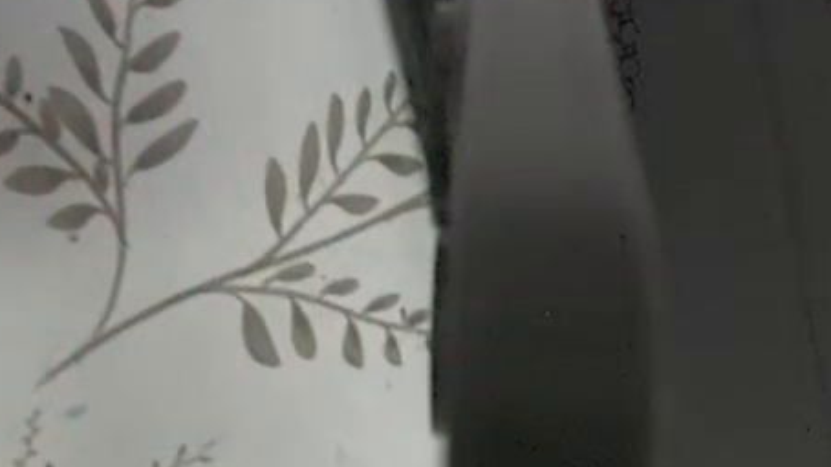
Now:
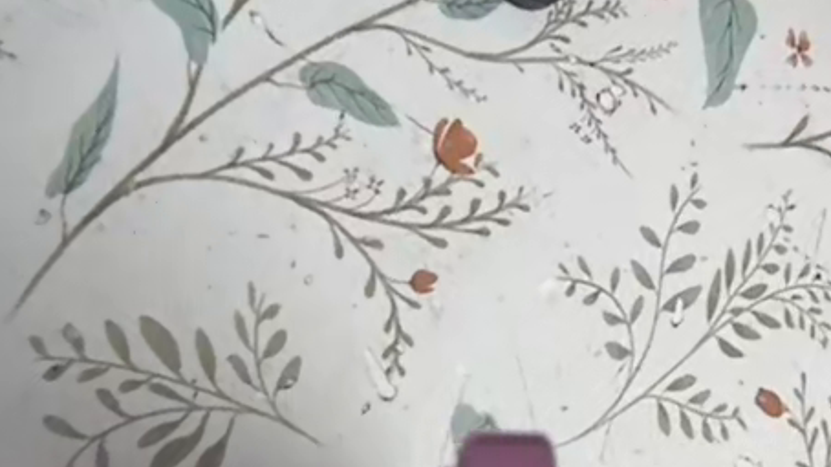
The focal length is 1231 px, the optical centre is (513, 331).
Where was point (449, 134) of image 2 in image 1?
out of view
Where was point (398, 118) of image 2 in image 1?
out of view
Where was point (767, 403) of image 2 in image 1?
out of view
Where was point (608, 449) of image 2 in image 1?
out of view
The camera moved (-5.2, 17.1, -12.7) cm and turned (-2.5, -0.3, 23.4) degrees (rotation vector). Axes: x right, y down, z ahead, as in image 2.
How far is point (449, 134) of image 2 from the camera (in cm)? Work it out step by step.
Match in image 1: out of view, so can't triangulate
Estimated depth ≈ 27.3 cm
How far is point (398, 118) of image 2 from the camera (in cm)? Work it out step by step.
Match in image 1: out of view, so can't triangulate
Estimated depth ≈ 26.7 cm
